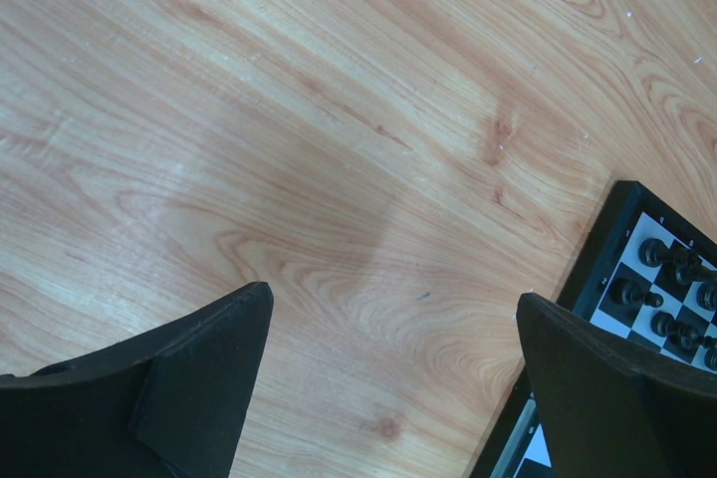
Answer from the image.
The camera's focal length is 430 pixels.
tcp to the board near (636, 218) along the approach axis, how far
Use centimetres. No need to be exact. 9
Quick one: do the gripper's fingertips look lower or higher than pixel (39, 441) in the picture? higher
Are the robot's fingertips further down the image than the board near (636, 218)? yes
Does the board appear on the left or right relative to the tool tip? right
